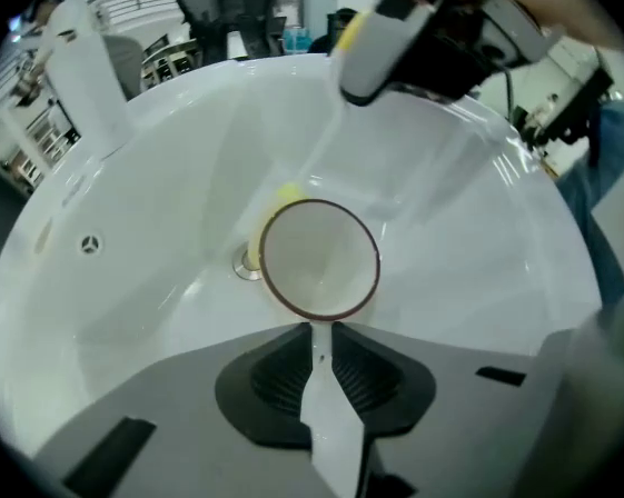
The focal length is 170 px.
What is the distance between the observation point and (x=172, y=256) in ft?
0.543

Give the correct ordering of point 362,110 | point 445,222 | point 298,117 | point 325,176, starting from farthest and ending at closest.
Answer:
point 325,176 → point 298,117 → point 362,110 → point 445,222

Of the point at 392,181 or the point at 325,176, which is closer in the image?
the point at 392,181

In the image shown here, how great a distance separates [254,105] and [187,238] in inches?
8.14

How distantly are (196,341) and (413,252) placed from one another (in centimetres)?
27.0

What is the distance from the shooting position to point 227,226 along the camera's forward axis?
0.733 ft

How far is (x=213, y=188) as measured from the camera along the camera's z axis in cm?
19.3

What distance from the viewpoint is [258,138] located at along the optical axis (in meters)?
0.225

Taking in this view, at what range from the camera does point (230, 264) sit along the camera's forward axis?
0.211 meters

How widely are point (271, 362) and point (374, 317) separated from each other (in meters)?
0.156

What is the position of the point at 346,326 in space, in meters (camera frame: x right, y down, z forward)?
(0.021, 0.048, 0.097)

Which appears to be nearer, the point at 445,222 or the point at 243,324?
the point at 445,222

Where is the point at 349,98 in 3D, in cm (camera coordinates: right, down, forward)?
(2.4, -10.1, 8.7)

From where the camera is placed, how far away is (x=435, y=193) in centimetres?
16.4

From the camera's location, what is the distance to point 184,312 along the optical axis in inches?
6.68

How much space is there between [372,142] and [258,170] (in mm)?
174

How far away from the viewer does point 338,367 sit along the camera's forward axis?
9.5cm

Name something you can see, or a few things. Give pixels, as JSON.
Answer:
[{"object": "cup", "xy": [319, 259]}]
